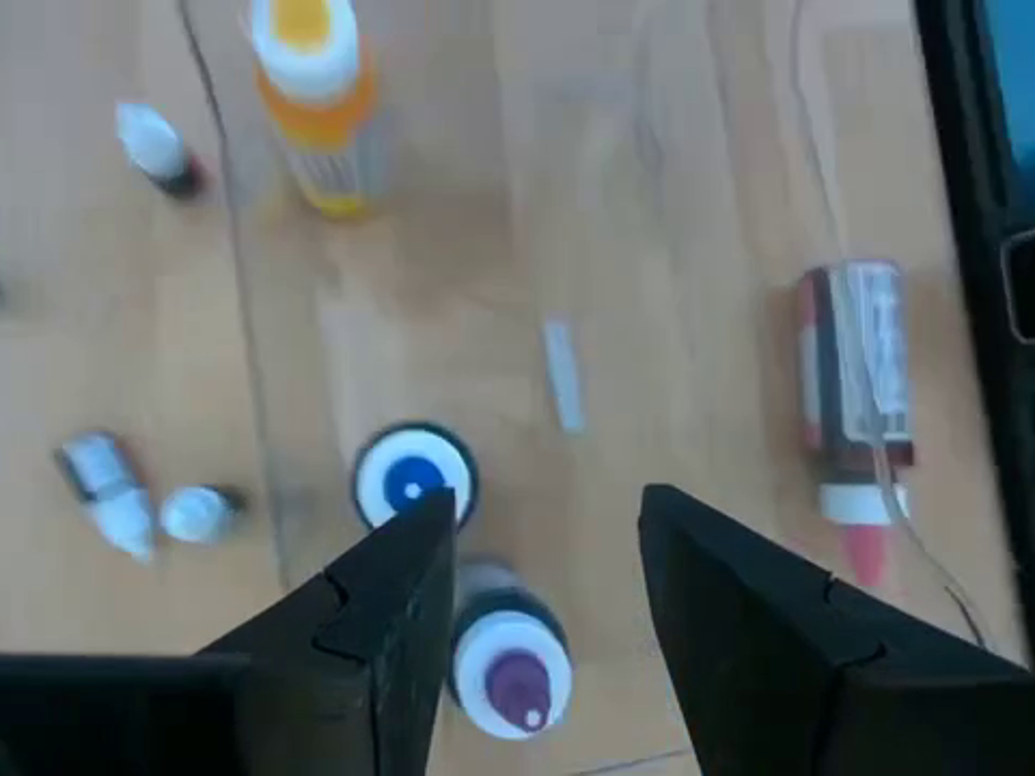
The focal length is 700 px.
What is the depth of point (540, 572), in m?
0.27
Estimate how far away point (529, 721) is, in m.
0.16
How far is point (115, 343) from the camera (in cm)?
26.6
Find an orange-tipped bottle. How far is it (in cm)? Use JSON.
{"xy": [318, 78], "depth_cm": 18.4}
